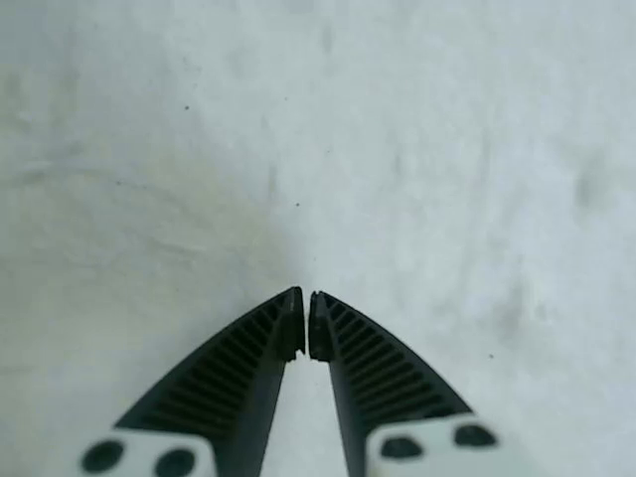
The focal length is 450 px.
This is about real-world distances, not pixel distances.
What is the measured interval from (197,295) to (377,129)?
0.073 m

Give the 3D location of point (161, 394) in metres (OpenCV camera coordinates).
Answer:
(-0.034, 0.031, 0.090)

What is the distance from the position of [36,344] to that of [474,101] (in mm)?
148

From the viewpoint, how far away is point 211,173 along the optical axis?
131mm

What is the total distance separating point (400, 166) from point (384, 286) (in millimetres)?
37

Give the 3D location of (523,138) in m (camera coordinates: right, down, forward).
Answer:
(0.059, -0.030, 0.136)

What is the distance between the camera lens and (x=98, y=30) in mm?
123

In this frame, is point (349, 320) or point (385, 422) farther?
point (349, 320)

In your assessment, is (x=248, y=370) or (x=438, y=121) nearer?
(x=248, y=370)

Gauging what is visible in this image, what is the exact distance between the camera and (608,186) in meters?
0.140

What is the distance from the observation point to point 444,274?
13.9 cm

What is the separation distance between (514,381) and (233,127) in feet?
0.388

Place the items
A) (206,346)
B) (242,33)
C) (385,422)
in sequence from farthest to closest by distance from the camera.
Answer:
(242,33) > (206,346) > (385,422)

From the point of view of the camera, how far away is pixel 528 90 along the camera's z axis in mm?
135

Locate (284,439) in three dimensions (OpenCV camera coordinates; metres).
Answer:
(-0.014, 0.063, 0.142)

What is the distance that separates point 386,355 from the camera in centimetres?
10.1

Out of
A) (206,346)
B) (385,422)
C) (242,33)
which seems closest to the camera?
(385,422)

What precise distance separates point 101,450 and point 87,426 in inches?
2.95

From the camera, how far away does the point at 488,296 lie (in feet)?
0.463

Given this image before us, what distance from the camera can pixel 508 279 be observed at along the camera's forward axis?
14.1 cm

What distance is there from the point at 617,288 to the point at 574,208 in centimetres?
3.0

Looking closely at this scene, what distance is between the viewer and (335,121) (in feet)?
0.431

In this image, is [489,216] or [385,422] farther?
[489,216]
